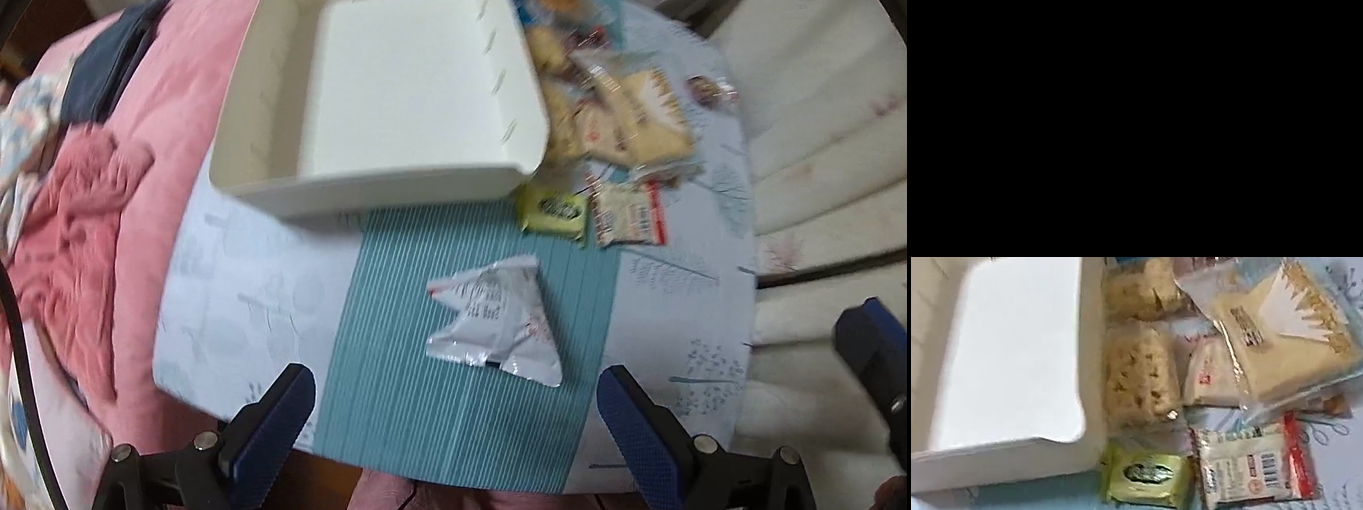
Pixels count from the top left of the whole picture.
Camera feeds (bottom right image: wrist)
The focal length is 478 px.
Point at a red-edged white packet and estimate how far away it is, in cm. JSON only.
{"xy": [1252, 469], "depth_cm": 34.6}
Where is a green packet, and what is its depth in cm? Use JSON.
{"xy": [1146, 478], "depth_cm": 35.6}
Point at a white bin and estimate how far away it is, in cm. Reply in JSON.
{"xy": [998, 336], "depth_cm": 47.5}
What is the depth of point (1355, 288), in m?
0.421
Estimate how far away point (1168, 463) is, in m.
0.357
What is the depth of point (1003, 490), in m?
0.390
